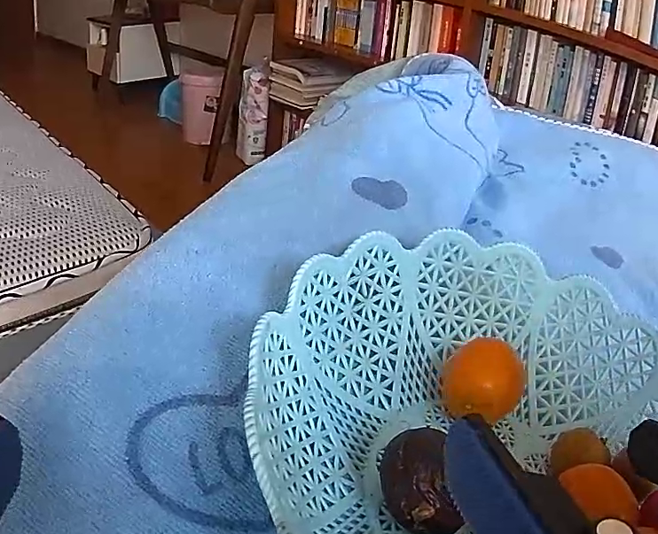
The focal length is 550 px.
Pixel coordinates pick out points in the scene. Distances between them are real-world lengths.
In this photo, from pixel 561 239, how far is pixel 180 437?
325 mm

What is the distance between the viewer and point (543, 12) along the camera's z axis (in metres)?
1.286

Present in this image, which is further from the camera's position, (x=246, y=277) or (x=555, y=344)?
(x=555, y=344)

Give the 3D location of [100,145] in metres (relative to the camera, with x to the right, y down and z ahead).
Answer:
(-1.014, -0.556, 2.262)

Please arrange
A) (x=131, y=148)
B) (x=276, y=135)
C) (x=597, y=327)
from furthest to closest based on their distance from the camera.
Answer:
(x=131, y=148)
(x=276, y=135)
(x=597, y=327)

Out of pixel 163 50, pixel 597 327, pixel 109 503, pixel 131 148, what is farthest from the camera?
pixel 163 50

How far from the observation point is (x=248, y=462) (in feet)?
0.557

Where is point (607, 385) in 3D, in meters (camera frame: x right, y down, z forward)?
(0.141, 0.057, 0.244)

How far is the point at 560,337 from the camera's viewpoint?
25.9 cm

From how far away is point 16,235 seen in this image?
0.926m

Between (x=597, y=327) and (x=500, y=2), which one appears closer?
(x=597, y=327)

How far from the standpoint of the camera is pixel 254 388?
15.8 cm

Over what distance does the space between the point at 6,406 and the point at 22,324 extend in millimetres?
792

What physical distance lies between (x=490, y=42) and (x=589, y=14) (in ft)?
1.053

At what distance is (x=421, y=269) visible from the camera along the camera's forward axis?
25.2 centimetres

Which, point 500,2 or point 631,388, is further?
point 500,2

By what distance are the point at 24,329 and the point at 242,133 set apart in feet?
4.873

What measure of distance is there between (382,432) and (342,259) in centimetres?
7.4

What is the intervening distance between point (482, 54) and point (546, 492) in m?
1.583

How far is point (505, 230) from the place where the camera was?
0.369 m

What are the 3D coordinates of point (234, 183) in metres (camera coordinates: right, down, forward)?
(-0.054, -0.048, 0.309)

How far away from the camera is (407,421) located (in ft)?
0.749

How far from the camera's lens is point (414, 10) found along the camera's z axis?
1575mm
